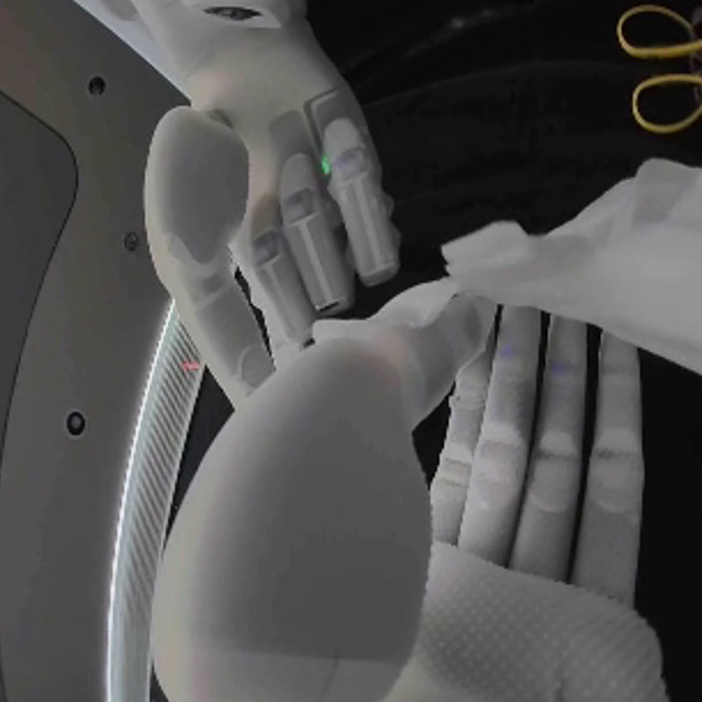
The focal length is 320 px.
(1) Which sits further from the lens, the surface at (155, 351) or the surface at (620, 157)? Format: JSON
Solution: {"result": "surface at (155, 351)"}
(2) How far back from the lens is the surface at (387, 81) in mm? Format: JSON
Solution: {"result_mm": 1127}
(3) Which is further off, the surface at (588, 113) or the surface at (498, 107)? Format: JSON
Solution: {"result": "surface at (498, 107)"}
(4) Guess how far the surface at (489, 74) is from the lens. [mm] Format: JSON
Solution: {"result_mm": 805}
(5) camera to the surface at (535, 72) distance pls
[mm] Format: JSON
Solution: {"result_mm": 703}
(6) How far from the surface at (620, 157) is the surface at (387, 81) in mm? Format: JSON
Solution: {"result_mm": 941}
